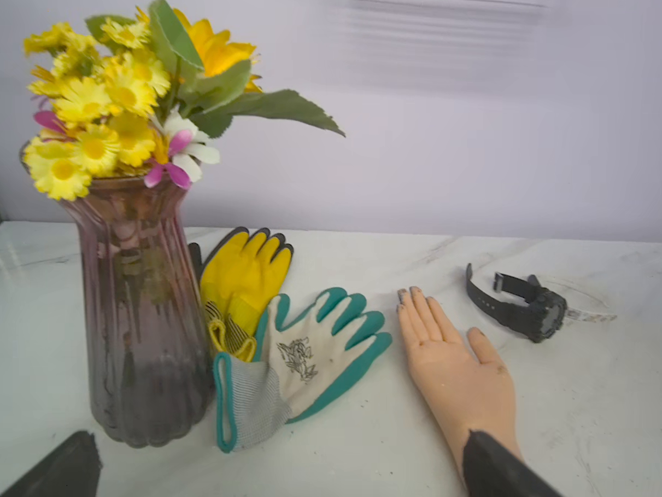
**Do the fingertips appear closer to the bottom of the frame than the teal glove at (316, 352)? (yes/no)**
Yes

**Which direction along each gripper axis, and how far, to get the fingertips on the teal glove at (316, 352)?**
3.1 cm to the right; 16.0 cm down; 21.1 cm forward

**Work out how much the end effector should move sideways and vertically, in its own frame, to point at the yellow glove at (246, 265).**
4.6 cm to the left; 13.9 cm down

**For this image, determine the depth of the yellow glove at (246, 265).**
45.2 cm

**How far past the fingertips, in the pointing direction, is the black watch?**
25.3 cm

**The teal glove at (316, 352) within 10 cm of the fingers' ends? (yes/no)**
No

